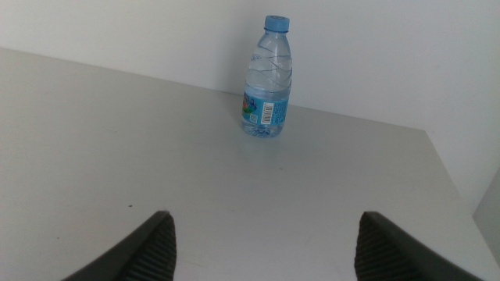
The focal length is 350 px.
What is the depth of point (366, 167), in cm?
49.1
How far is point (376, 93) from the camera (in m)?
0.607
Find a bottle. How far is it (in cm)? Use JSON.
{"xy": [268, 85], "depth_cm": 48.4}
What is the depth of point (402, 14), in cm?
53.9
